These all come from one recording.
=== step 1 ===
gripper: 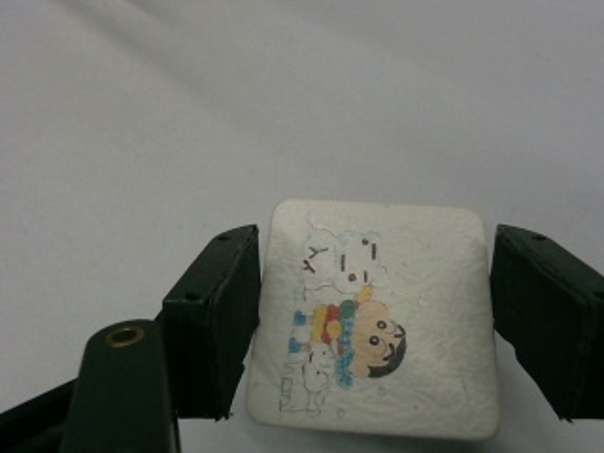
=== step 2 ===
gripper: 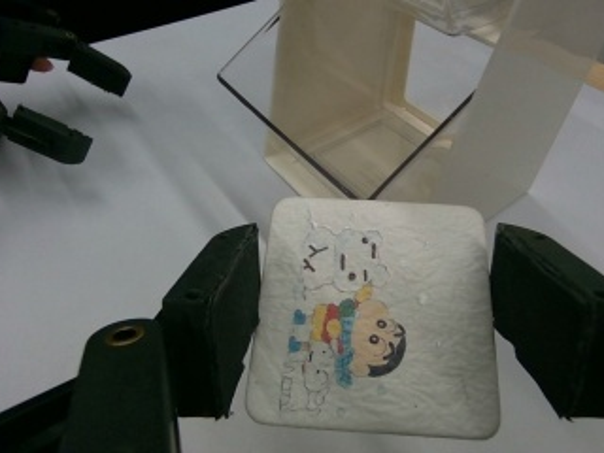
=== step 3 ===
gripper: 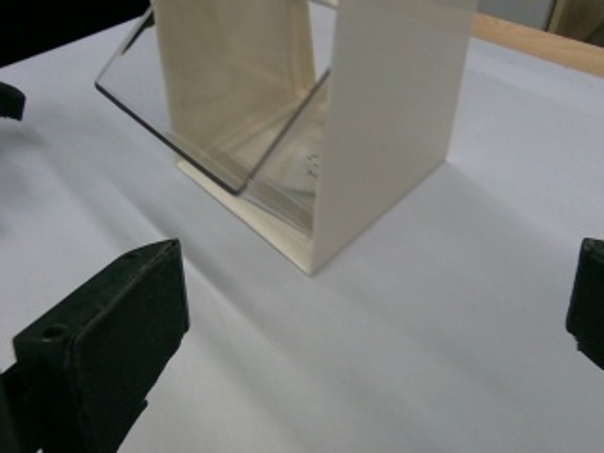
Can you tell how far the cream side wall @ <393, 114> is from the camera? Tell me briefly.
19 cm or so.
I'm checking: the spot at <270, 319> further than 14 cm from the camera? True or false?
True.
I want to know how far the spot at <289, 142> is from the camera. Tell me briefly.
It's 16 cm away.
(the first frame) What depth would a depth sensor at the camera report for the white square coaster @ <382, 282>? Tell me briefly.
It's 9 cm away.
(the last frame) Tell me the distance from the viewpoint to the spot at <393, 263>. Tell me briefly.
22 cm, roughly.
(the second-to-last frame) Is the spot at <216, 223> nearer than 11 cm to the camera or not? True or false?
False.
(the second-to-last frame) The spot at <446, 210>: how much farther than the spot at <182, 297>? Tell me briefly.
3 cm farther.
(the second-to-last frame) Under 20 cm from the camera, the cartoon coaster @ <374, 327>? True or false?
True.
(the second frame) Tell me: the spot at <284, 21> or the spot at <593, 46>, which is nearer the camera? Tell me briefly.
I'd say the spot at <593, 46>.
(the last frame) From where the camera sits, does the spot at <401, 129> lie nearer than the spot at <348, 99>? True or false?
False.
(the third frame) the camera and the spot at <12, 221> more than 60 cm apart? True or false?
False.
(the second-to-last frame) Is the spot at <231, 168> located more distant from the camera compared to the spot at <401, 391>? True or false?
True.
